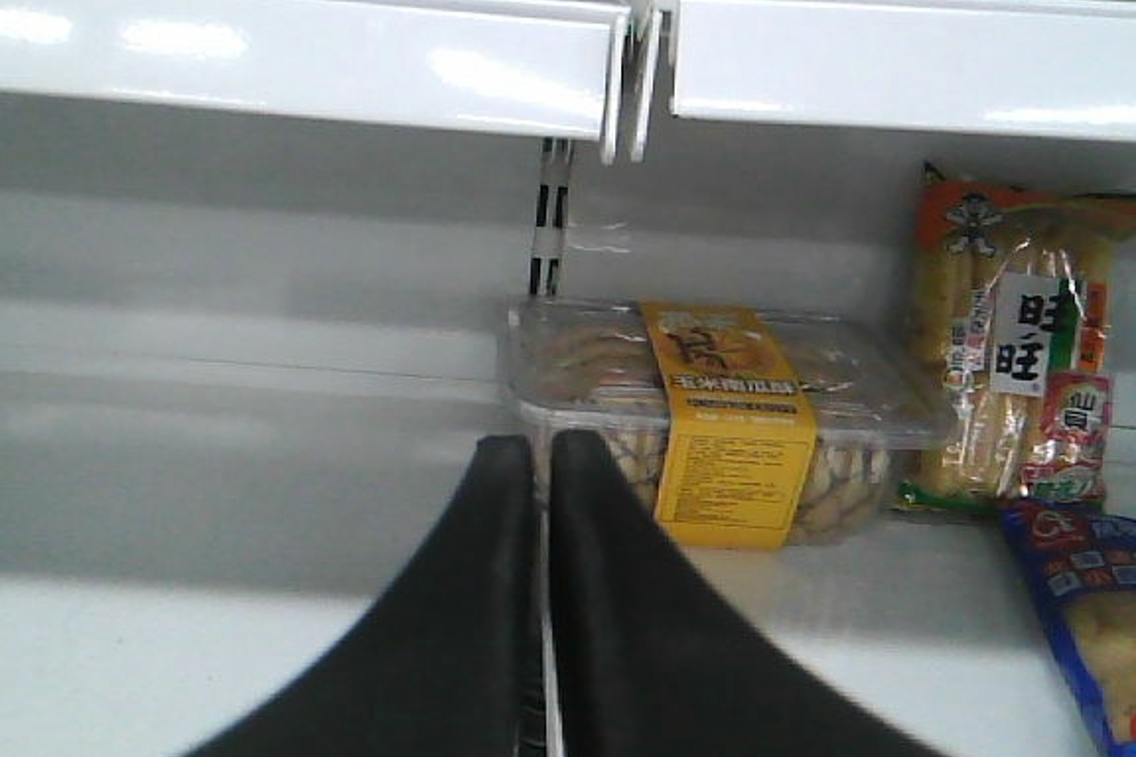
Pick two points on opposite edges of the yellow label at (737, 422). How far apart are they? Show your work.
Physical span ~ 7.4 cm
Edge pixels: (670, 427), (814, 417)
Span in pixels = sqrt((814 - 670)**2 + (427 - 417)**2) = 144 px
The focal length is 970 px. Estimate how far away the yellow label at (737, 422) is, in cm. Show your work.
Depth = focal length * physical span / span in pixels = 970 * 7.4 / 144 = 49.8 cm
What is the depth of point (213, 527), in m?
0.52
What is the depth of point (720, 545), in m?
0.53
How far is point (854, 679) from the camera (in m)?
0.45
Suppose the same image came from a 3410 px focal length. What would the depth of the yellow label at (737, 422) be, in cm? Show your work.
Depth = focal length * physical span / span in pixels = 3410 * 7.4 / 144 = 175.2 cm
